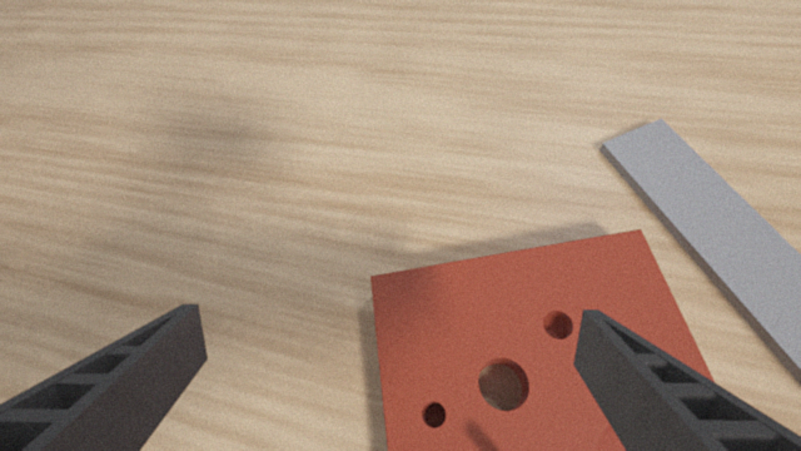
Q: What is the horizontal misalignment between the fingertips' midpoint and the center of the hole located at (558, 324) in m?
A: ~0.05 m.
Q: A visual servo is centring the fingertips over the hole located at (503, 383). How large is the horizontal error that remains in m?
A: ~0.03 m.
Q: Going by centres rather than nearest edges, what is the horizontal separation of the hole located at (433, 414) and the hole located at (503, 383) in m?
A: ~0.03 m.
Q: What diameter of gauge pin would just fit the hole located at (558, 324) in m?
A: ~0.01 m.
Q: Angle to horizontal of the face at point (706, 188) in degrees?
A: ~0°.
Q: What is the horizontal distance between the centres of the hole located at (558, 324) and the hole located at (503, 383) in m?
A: ~0.03 m.
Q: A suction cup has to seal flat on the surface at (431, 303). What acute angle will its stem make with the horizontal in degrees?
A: ~90°.
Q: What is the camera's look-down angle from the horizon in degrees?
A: ~62°.
